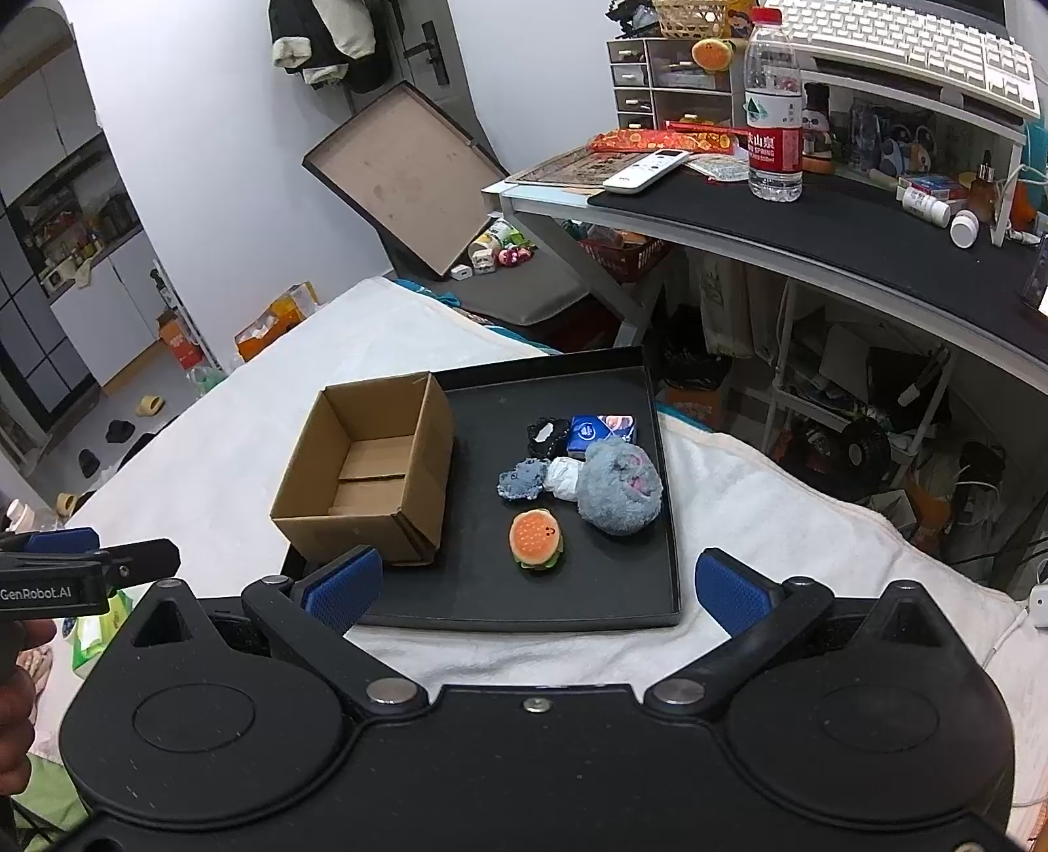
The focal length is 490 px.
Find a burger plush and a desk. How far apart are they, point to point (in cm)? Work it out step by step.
Burger plush: at (538, 539), depth ≈ 45.3 cm
Desk: at (819, 217), depth ≈ 40.7 cm
Gap in the image plane ≈ 43.5 cm
Depth gap = 45.3 − 40.7 = 4.6 cm
Straight-line distance = √(gap in the image plane² + depth gap²) = √(43.5² + 4.6²) = 43.7 cm
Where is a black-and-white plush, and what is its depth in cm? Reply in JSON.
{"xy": [547, 436], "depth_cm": 54.9}
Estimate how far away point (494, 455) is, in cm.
57.9
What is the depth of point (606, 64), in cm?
79.5
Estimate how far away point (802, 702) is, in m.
0.05
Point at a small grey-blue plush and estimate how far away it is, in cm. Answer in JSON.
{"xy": [523, 480], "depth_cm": 51.6}
